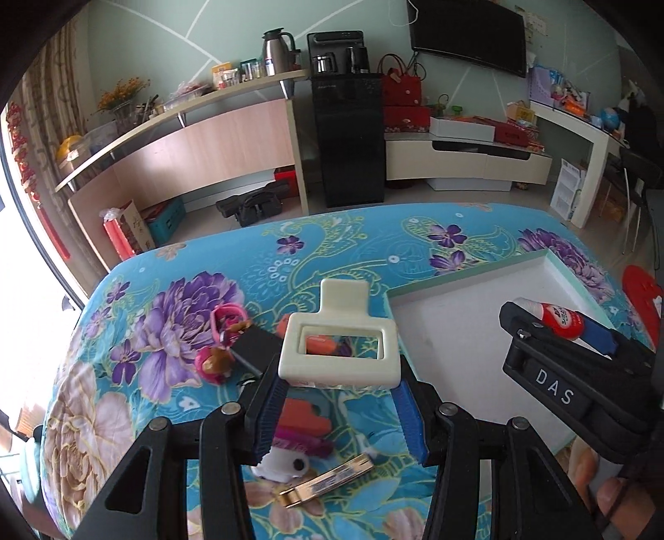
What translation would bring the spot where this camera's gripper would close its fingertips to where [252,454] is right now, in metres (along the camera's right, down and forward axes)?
(-0.025, 0.013, -0.069)

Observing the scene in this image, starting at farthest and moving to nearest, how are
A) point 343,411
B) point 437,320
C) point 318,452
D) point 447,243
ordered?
1. point 447,243
2. point 437,320
3. point 343,411
4. point 318,452

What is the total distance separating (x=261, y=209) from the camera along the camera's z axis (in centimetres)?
114.1

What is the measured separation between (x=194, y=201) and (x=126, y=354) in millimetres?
1579

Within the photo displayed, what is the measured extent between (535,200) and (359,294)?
6.475ft

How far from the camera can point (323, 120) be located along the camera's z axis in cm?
97.7

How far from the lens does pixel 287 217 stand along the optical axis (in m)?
1.242

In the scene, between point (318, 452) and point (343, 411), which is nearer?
point (318, 452)

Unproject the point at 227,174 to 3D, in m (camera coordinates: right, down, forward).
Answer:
(-0.628, -0.678, 1.251)

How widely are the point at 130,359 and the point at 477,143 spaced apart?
66.73 inches

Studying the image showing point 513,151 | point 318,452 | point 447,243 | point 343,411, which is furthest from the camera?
point 513,151

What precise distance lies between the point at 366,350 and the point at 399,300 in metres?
0.069

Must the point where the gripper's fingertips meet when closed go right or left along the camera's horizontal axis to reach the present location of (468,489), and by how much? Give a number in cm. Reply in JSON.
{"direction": "right", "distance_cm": 3.2}

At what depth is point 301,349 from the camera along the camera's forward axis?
112mm

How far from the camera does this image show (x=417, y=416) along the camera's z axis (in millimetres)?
74

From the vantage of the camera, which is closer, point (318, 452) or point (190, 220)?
point (318, 452)

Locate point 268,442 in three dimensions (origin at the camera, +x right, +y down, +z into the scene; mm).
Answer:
(-24, 52, 76)

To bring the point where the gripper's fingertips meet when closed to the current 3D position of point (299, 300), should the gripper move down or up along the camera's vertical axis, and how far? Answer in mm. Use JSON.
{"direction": "up", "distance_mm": 26}

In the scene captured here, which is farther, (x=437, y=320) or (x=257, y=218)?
(x=257, y=218)

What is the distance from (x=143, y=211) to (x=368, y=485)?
1838mm

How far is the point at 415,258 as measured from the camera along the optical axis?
344 millimetres

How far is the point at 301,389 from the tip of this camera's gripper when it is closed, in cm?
10.1

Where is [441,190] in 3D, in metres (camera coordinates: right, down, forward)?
(0.646, -0.637, 1.391)

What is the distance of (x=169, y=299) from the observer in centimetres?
33.6

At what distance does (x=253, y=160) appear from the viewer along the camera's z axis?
1.220 m

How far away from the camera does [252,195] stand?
95.4cm

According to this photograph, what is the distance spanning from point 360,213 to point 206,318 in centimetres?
29.8
